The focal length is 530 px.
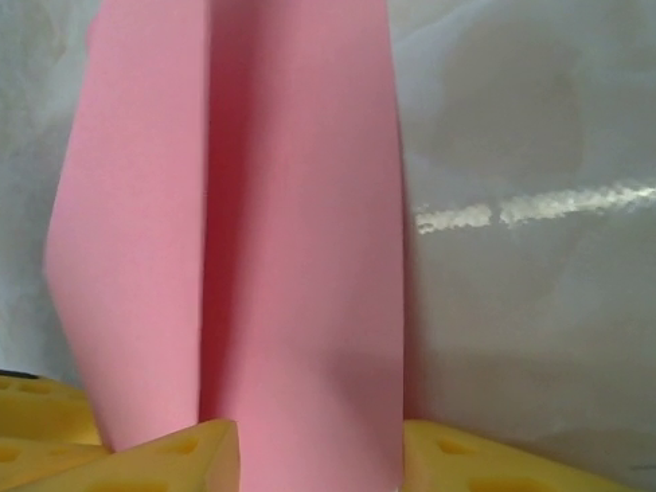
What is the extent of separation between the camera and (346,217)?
98 mm

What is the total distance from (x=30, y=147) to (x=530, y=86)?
0.177 meters

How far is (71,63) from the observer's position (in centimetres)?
15.9

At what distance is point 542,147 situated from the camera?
7.5 centimetres

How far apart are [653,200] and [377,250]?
0.043m

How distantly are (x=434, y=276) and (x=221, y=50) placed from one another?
0.067 m

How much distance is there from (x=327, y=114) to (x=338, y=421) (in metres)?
0.060

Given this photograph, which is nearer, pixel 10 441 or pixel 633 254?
pixel 633 254

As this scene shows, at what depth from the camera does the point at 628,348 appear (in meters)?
0.071

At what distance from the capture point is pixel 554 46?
72 mm

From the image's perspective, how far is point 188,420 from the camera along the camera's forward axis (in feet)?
0.432

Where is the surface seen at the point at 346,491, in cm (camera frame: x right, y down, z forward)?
(0.4, 5.0, 10.7)

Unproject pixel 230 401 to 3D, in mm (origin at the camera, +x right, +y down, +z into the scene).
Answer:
(-23, 37, 126)

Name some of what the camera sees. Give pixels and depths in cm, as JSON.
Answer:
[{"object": "paper", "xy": [303, 186], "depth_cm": 10.3}]

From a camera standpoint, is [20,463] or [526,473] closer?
[526,473]

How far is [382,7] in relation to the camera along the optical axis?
88mm

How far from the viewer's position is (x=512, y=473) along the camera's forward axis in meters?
0.071
